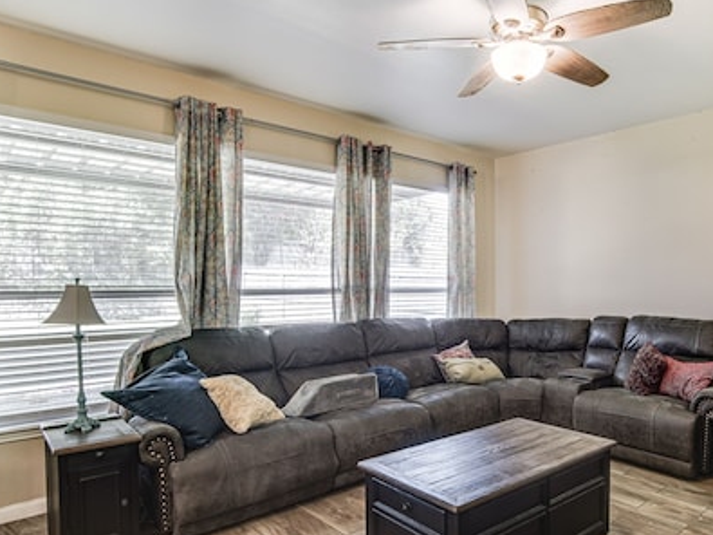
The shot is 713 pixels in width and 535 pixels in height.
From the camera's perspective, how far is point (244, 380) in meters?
3.38

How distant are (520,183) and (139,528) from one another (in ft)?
15.3

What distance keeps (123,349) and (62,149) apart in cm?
129

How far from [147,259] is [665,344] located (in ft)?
13.0

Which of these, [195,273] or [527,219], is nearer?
[195,273]

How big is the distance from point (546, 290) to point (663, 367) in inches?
69.8

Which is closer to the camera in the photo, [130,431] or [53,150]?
[130,431]

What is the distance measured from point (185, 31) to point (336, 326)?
88.9 inches

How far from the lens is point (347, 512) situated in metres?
3.02

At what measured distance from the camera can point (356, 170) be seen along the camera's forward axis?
4524 mm

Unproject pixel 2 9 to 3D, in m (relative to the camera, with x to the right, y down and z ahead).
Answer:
(-1.84, -1.37, 3.13)

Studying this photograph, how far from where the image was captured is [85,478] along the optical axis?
8.65 feet

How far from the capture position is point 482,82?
2831mm

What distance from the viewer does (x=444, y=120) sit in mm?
4537

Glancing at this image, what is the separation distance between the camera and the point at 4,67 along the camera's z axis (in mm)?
3286

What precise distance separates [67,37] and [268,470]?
9.23ft

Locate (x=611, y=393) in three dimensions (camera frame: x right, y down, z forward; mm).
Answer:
(2029, 1001, 3719)

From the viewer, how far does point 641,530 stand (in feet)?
8.19

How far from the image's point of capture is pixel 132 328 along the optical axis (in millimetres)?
3621

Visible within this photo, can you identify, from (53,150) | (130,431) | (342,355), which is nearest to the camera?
(130,431)

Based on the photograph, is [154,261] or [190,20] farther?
[154,261]

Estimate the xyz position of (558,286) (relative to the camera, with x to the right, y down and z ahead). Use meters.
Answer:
(2.17, 0.20, 5.13)

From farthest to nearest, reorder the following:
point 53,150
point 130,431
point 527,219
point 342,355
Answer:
point 527,219
point 342,355
point 53,150
point 130,431
